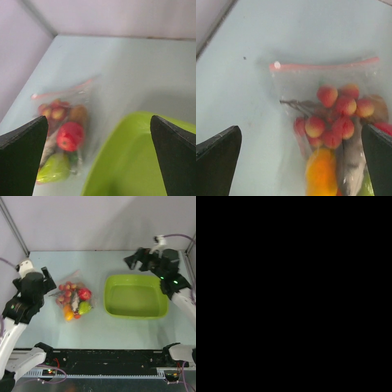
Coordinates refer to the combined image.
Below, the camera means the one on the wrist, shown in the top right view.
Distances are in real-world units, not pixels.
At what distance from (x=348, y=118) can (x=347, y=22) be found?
0.998 ft

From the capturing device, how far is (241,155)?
1.378ft

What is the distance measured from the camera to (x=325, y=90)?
1.313 feet

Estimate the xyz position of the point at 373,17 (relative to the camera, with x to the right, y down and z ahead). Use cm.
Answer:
(21.8, -22.1, 56.9)

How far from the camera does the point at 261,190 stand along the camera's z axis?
0.402 metres

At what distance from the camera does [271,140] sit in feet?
1.425

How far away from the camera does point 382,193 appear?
0.108 m

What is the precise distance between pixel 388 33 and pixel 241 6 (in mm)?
393

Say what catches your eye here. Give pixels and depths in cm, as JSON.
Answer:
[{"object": "zipper", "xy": [323, 67], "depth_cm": 50.2}]

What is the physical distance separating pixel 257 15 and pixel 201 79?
0.700ft

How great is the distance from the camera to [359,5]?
57.9 centimetres

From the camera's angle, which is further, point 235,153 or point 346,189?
point 346,189

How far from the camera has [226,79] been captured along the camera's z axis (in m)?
0.470

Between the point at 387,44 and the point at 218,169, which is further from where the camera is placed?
the point at 387,44

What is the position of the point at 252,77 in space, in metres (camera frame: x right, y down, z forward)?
(-0.093, -0.045, 0.476)

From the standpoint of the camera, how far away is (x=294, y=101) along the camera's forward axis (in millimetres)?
466

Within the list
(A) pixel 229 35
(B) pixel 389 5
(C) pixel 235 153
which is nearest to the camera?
(C) pixel 235 153

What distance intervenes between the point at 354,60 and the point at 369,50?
5.3cm
